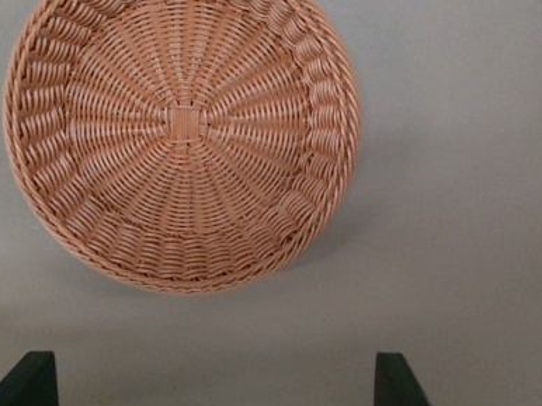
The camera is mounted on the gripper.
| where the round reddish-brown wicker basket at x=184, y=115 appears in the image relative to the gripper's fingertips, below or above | Above. |
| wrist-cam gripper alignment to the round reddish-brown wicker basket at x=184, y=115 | Left: 5.4 cm, then up: 6.1 cm. |
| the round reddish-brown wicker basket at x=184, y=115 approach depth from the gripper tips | 34.1 cm. |
